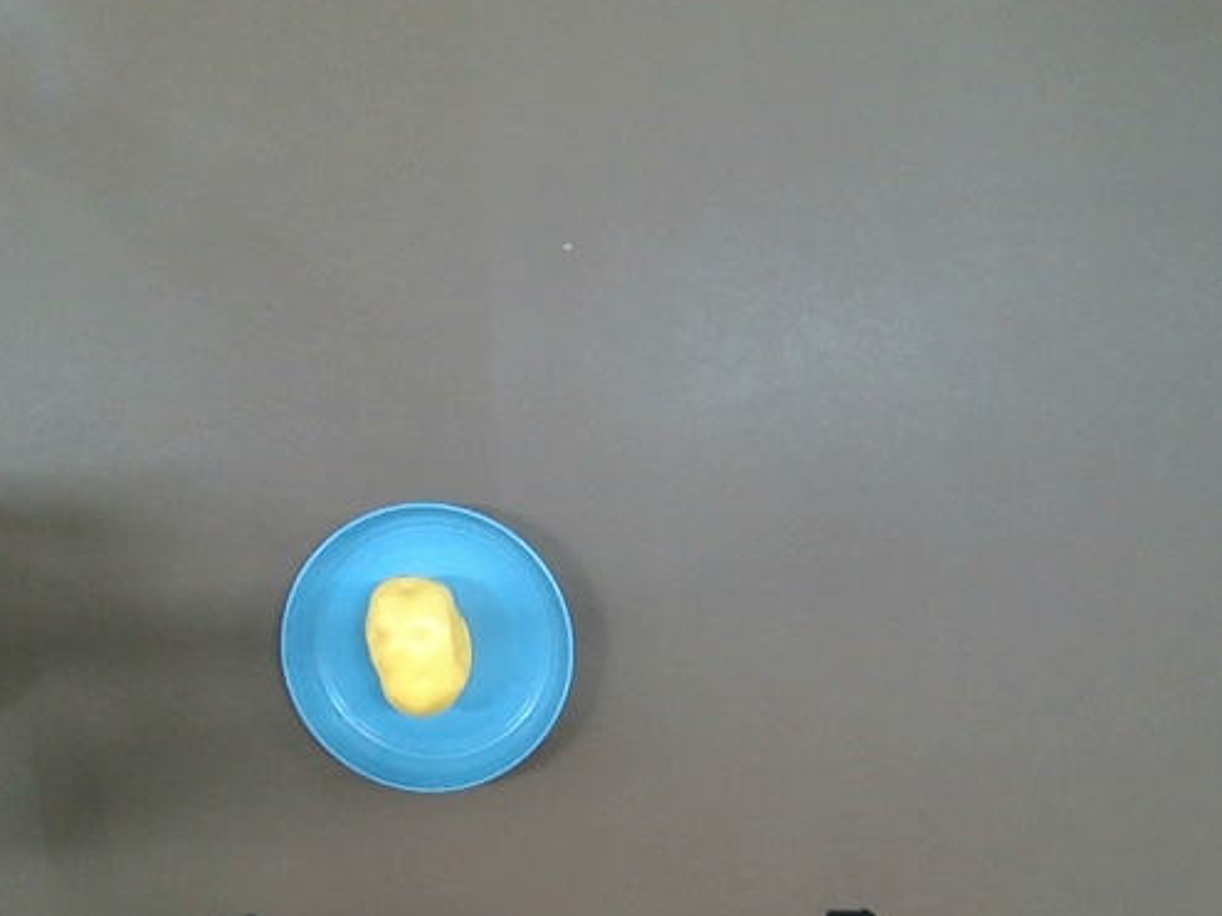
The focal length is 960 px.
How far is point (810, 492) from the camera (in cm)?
64.2
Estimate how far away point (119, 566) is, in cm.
66.0
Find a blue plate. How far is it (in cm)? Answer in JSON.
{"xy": [507, 712], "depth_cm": 65.4}
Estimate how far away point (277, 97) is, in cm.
61.9
